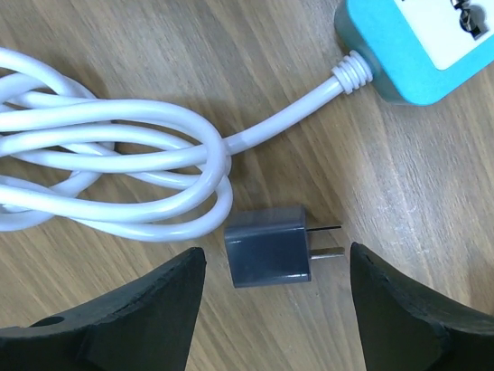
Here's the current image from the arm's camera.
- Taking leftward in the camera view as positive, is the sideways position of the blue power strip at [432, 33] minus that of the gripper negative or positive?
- Negative
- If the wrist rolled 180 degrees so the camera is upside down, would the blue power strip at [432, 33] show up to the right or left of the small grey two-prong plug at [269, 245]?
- Left
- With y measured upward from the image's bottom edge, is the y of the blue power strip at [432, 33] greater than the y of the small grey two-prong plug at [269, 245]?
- Yes
